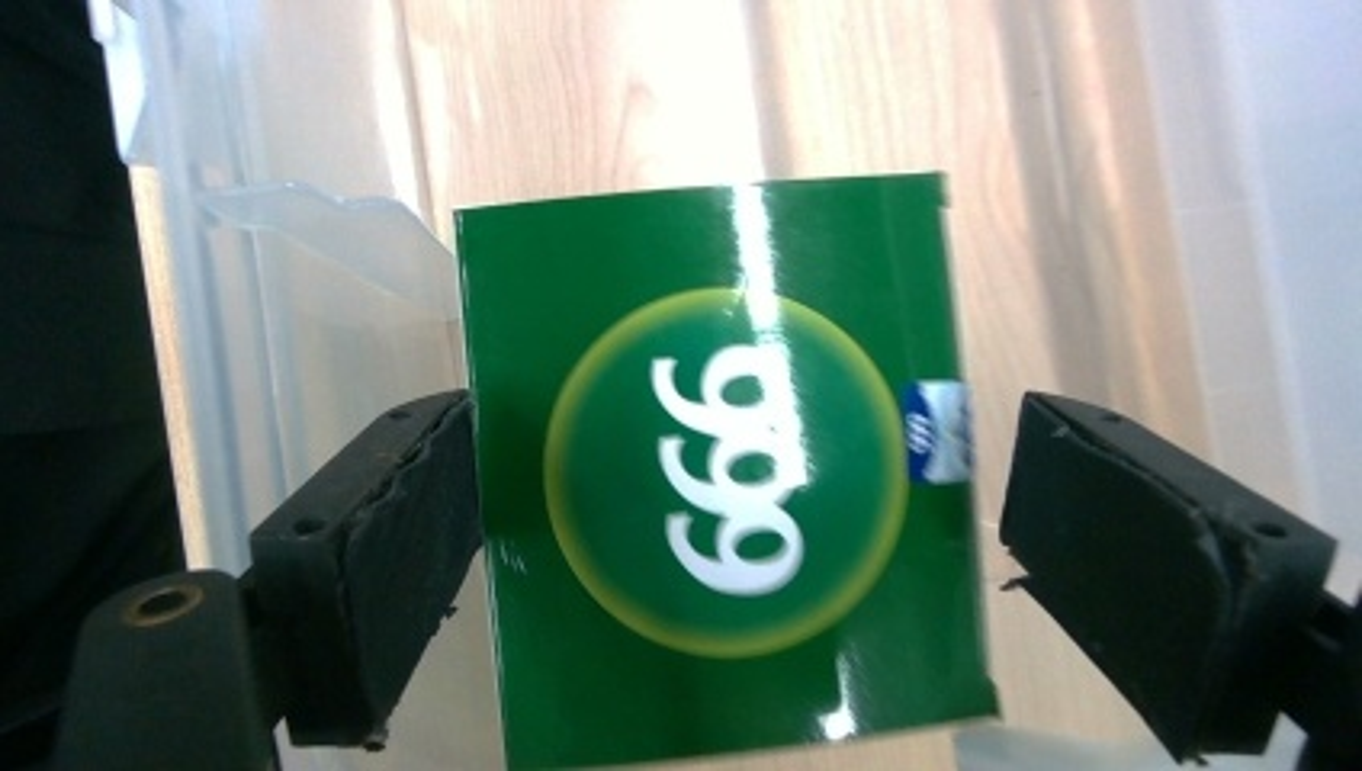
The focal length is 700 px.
The physical width of the small blue label comes out to 1.0 centimeters.
The longest visible dimension of the small blue label is 1.6 centimeters.
